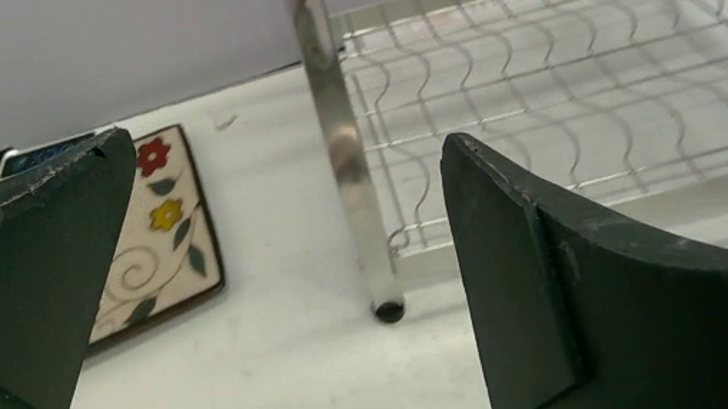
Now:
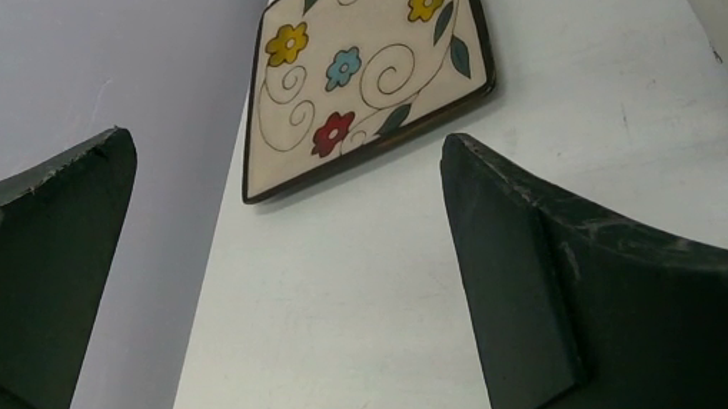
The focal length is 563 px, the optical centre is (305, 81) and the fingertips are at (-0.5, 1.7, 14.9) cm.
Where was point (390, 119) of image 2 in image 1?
[137, 310]
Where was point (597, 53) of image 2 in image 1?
[289, 263]
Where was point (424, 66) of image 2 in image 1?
[165, 267]
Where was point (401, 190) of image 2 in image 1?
[141, 372]
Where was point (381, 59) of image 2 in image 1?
[125, 259]
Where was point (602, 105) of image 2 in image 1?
[293, 297]
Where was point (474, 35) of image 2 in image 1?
[209, 245]
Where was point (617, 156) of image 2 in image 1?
[302, 331]
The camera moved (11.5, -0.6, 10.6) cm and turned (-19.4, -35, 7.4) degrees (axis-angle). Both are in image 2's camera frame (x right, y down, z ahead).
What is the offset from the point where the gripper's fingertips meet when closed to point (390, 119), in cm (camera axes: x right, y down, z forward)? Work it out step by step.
In image 1: (137, 310)
Lens distortion: small
Without the rotation = (137, 310) rotated by (19.4, 35, -7.4) degrees = (512, 102)
Shift in x = 512 - 390 = 122 px
Pixels from centre = 512 - 305 = 207 px
Depth = (focal length * move right - pixels from centre * move ahead) / shift = (563 * 11.5 - 207 * 10.6) / 122 = (6474.5 - 2194.2) / 122 = 4280.3 / 122 = 35.1 cm
Right of the camera = (x - centre x) * depth / focal length = (390 - 305) * 35.1 / 563 = 5.3 cm
Down from the camera = (y - centre y) * depth / focal length = (119 - 81) * 35.1 / 563 = 2.4 cm
From the fingertips = (right, down, depth) - fingertips = (5.3, 2.4, 35.1) - (-0.5, 1.7, 14.9) = (5.8, 0.7, 20.2) cm
Between the fingers? no
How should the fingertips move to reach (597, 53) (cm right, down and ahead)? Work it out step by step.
In image 1: (289, 263)
Lens distortion: small
Without the rotation = (289, 263) rotated by (19.4, 35, -7.4) degrees = (684, 52)
Shift in x = 684 - 597 = 87 px
Pixels from centre = 684 - 305 = 379 px
Depth = (focal length * move right - pixels from centre * move ahead) / shift = (563 * 11.5 - 379 * 10.6) / 87 = (6474.5 - 4017.4) / 87 = 2457.1 / 87 = 28.2 cm
Right of the camera ≈ 14.8 cm
Down from the camera ≈ -1.4 cm
From the fingertips = (right, down, depth) - fingertips = (14.8, -1.4, 28.2) - (-0.5, 1.7, 14.9) = (15.3, -3.1, 13.3) cm
Between the fingers? no
